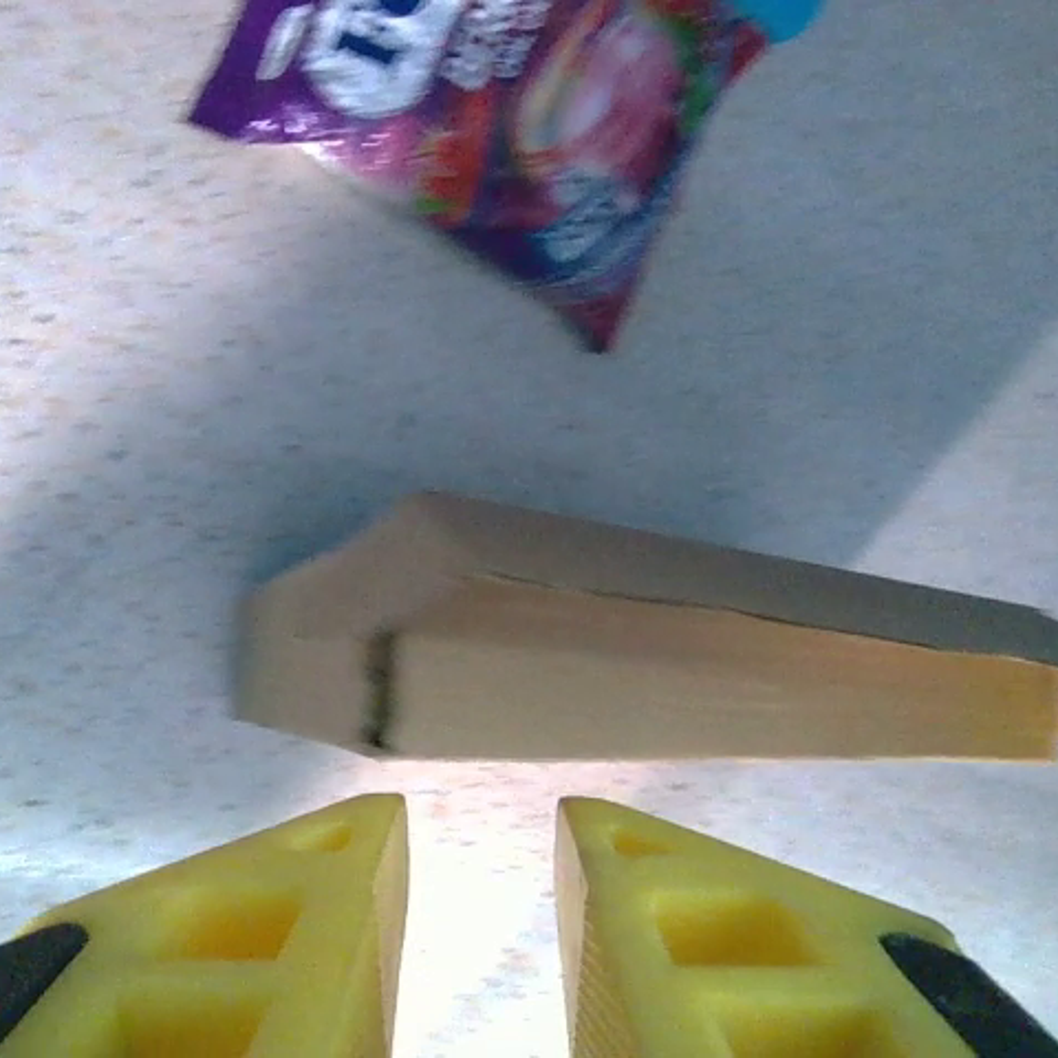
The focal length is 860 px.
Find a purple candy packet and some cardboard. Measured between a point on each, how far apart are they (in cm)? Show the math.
Purple candy packet: pixel (536, 126), depth ≈ 26.1 cm
Cardboard: pixel (481, 629), depth ≈ 15.8 cm
Offset in the image plane ≈ 14.2 cm
Depth offset = 26.1 − 15.8 = 10.3 cm
Straight-line distance = √(offset in the image plane² + depth offset²) = √(14.2² + 10.3²) = 17.5 cm
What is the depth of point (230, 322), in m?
0.27
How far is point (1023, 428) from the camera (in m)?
0.42
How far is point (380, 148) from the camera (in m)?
0.26
